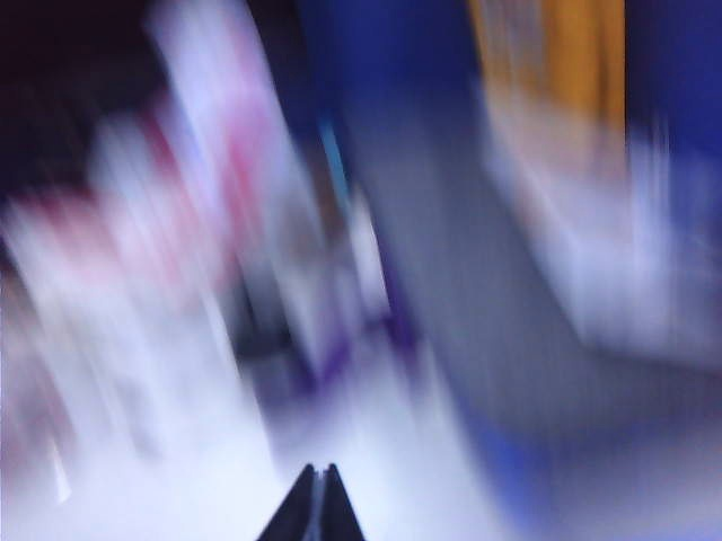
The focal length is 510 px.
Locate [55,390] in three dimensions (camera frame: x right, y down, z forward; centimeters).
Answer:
(-32.5, 12.7, 53.8)

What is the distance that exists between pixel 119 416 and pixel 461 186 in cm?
39.2

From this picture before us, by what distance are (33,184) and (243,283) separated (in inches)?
14.49

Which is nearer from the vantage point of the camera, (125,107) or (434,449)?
(434,449)

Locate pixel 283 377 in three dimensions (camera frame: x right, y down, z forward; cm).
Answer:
(-7.4, 9.5, 45.1)

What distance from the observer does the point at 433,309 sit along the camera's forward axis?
1.282 feet

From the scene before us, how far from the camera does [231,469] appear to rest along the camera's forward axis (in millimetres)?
400

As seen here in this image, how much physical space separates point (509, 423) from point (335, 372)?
17.4cm

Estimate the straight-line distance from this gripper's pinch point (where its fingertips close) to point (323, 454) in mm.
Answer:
316

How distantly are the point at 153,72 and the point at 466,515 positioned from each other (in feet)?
1.817

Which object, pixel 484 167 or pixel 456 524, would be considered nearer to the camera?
pixel 456 524

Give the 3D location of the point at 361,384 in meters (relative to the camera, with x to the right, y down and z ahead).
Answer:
(-0.005, 0.103, 0.453)

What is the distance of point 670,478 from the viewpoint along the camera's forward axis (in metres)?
0.280

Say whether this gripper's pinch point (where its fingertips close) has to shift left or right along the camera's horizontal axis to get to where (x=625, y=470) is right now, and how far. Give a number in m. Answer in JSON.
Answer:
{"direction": "right", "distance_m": 0.147}

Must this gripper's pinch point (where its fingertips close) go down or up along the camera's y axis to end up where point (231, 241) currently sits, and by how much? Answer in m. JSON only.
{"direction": "up", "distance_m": 0.062}

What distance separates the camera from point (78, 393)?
0.524 meters

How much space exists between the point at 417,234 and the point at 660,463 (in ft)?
0.831

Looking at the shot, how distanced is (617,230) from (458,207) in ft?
0.444

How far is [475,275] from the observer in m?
0.408

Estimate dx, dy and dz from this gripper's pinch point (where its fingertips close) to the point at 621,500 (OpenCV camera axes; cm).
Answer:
(14.6, 8.9, 18.4)

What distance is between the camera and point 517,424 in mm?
301

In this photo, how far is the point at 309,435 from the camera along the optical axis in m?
0.413

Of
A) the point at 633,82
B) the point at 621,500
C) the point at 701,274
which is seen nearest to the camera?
the point at 621,500

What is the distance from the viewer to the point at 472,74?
702 millimetres

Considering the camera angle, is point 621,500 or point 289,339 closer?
point 621,500

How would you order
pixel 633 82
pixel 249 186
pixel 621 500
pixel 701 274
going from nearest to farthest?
pixel 621 500, pixel 701 274, pixel 249 186, pixel 633 82

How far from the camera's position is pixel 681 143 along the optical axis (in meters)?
0.507
